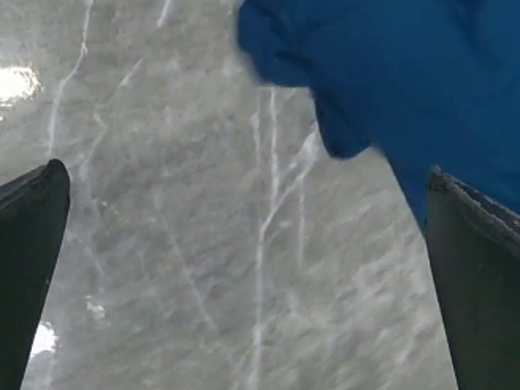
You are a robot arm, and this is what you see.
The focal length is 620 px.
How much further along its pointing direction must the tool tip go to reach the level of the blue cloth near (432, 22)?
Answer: 24.4 centimeters
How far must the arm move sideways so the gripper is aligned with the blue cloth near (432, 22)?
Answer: 11.7 centimeters to the right
